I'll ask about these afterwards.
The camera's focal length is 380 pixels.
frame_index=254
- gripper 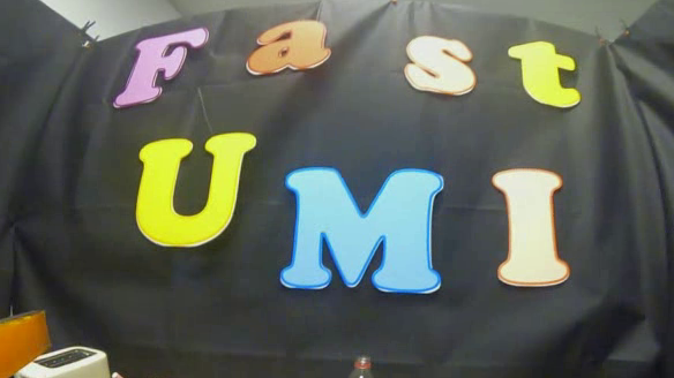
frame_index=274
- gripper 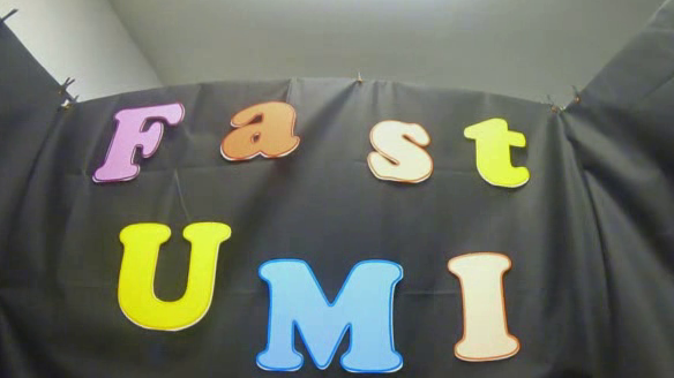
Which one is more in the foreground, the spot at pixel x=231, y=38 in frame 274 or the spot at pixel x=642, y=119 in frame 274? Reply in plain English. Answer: It looks like the spot at pixel x=642, y=119 in frame 274 is nearer.
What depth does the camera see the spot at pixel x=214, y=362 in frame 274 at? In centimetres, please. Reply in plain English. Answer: Its depth is about 76.2 cm.
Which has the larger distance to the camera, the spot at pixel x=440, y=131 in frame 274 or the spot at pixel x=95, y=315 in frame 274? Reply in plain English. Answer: That would be the spot at pixel x=440, y=131 in frame 274.
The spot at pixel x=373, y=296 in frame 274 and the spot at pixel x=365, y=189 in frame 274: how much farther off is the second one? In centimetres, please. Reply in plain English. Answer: I'd say 15.7 cm.
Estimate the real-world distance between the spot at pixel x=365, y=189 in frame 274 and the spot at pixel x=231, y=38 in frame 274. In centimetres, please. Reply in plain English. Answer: Roughly 207.5 cm.
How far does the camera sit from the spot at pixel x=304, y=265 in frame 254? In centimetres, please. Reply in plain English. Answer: The spot at pixel x=304, y=265 in frame 254 sits about 78.9 cm away.
